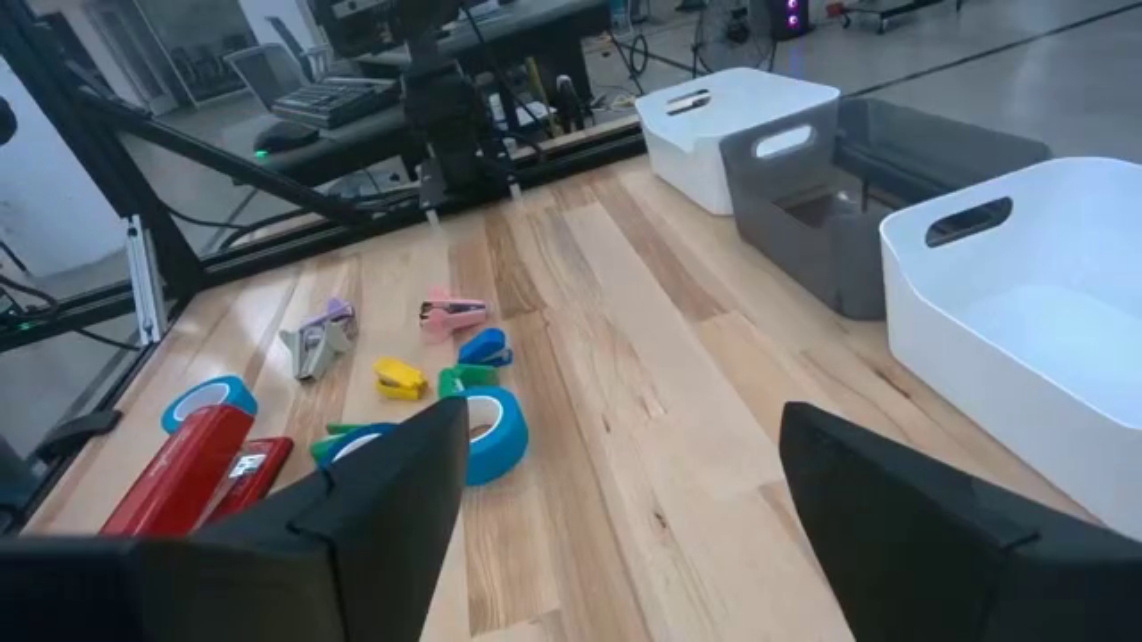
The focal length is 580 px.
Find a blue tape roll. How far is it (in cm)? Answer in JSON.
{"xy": [496, 448], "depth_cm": 33.5}
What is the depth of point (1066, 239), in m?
0.34
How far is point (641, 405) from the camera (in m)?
0.36
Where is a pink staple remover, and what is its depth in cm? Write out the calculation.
Pixel: (450, 314)
Endpoints: (421, 311), (473, 325)
Size in the image = √((473 − 421)² + (325 − 311)²) = 54 px
Physical size ≈ 4.6 cm
Depth = focal length × physical size / size in the image = 580 × 4.6 / 54 = 49.4 cm
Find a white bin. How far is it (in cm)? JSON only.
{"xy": [1017, 296], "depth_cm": 35.9}
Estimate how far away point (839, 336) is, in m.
0.38
